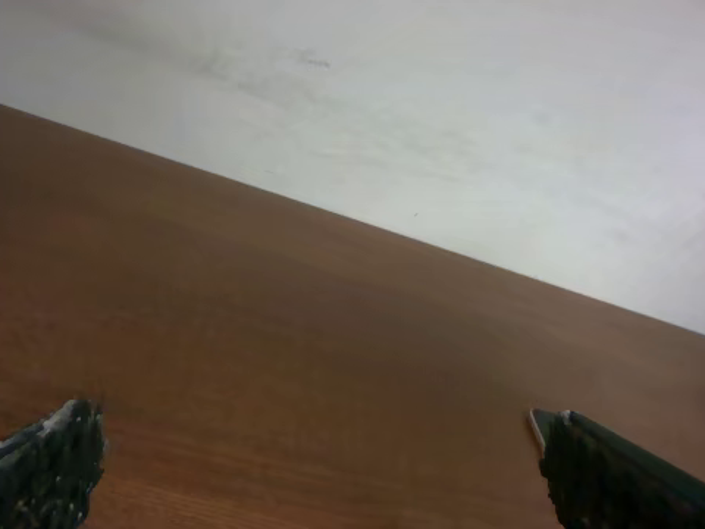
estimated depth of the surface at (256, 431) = 301 millimeters
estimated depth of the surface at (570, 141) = 582 millimeters
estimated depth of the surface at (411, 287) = 534 millimeters
